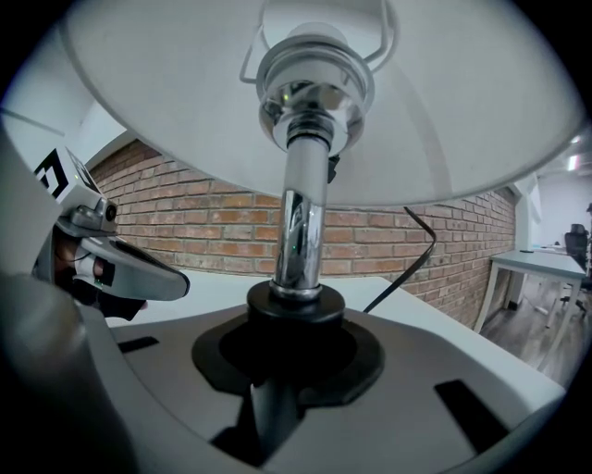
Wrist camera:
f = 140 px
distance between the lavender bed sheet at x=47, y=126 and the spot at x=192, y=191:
Can't see any lavender bed sheet
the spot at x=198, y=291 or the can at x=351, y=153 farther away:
Not in frame
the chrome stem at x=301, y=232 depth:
0.06 m
